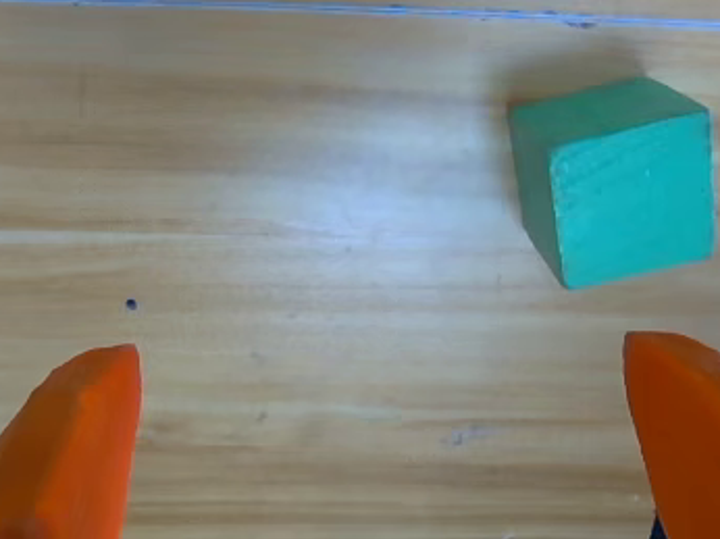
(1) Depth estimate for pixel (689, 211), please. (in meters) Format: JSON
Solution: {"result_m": 0.211}
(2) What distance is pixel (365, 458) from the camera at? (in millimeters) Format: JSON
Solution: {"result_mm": 285}
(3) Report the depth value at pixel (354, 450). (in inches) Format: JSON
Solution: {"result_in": 11.2}
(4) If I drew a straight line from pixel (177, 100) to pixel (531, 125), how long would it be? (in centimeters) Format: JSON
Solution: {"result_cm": 9.7}
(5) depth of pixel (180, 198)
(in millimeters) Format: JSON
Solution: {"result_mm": 241}
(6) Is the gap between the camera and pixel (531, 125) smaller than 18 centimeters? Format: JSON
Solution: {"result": false}
